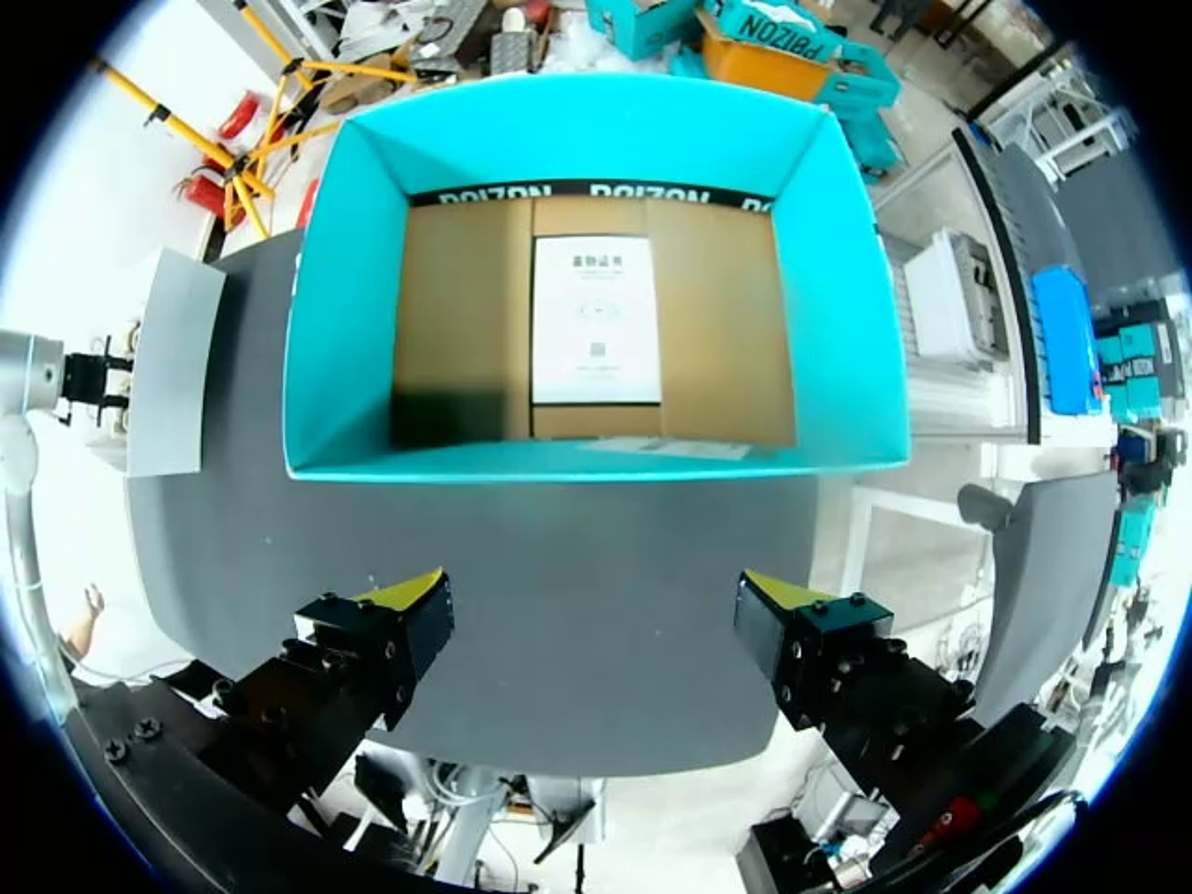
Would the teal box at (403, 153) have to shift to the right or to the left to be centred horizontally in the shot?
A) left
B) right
B
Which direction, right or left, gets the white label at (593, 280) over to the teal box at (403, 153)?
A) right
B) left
B
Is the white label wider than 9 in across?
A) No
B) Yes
A
